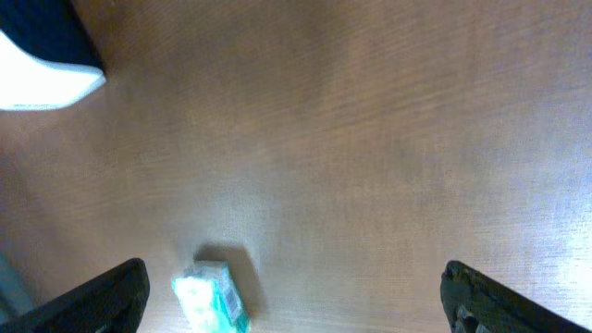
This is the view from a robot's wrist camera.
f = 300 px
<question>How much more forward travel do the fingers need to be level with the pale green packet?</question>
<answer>12.2 centimetres</answer>
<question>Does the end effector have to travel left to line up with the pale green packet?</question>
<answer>yep</answer>
